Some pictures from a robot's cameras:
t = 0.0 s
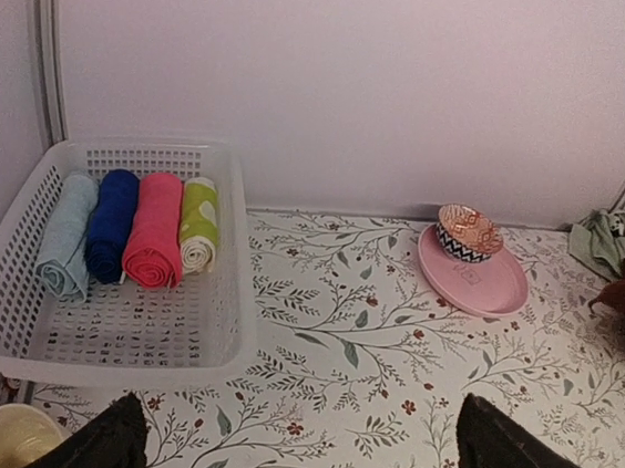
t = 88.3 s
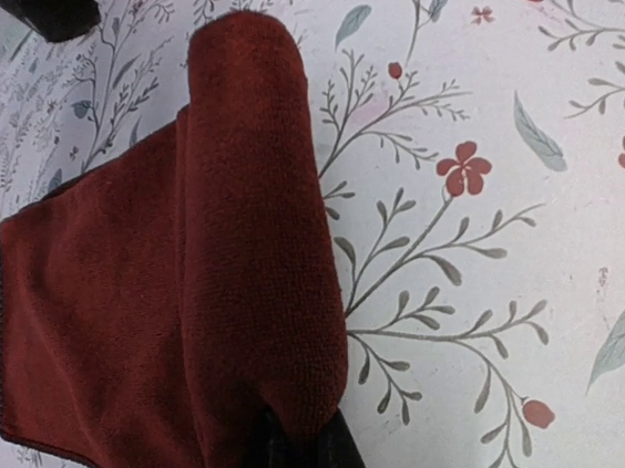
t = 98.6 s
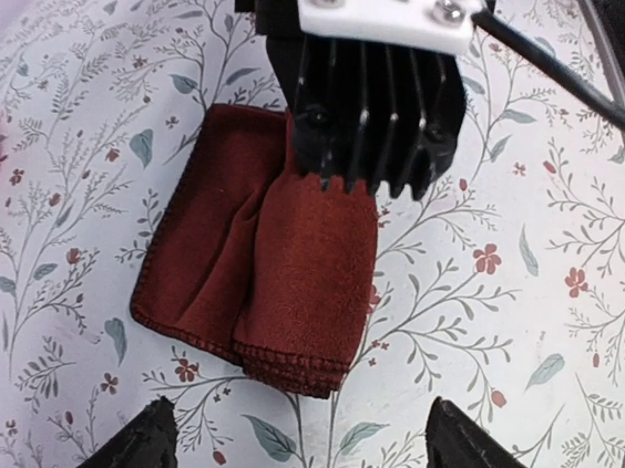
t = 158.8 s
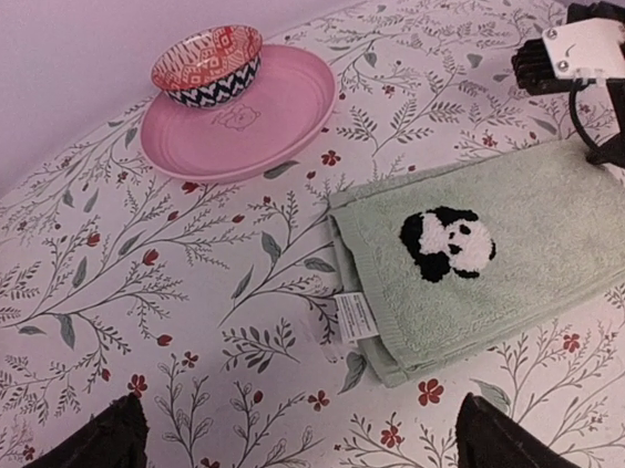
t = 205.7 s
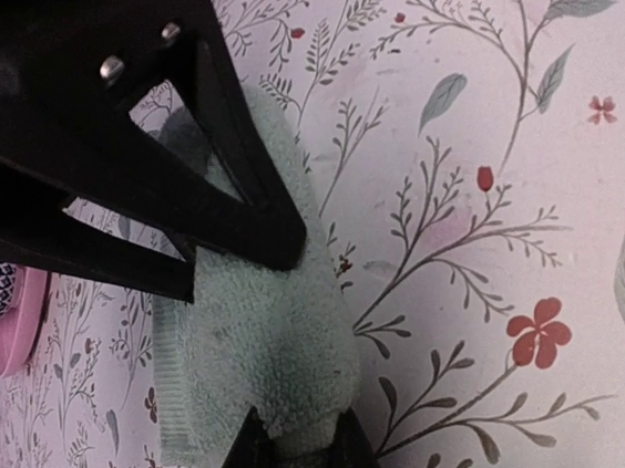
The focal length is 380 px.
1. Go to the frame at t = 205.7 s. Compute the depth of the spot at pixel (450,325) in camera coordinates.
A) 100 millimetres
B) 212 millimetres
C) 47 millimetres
A
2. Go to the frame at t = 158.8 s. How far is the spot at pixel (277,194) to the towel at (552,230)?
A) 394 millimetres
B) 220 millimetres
B
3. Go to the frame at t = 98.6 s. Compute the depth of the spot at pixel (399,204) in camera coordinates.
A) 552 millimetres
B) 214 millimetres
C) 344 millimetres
B
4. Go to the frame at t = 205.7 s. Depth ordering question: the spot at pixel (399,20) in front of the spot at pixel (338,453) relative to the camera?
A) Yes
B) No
B
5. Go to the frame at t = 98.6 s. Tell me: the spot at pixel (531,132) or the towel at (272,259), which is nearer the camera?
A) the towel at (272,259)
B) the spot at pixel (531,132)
A
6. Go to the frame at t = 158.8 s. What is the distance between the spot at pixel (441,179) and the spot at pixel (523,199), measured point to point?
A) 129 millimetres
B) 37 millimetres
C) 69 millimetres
C
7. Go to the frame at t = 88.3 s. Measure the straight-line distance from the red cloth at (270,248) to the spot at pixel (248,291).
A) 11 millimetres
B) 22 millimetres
A
